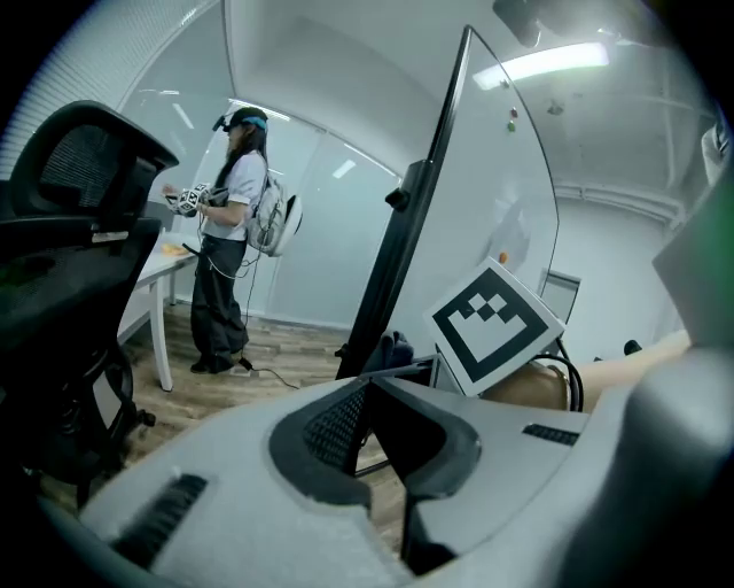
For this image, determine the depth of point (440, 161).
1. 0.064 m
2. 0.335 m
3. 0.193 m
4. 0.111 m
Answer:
3
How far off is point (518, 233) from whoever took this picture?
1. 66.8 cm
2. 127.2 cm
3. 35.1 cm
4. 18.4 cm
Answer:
3
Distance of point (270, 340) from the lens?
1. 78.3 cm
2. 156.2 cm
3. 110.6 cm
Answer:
2
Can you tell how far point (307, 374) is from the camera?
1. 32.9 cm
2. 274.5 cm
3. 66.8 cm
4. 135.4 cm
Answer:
4
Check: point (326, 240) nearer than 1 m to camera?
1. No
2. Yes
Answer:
1
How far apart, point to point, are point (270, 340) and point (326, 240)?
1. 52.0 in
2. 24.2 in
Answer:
1
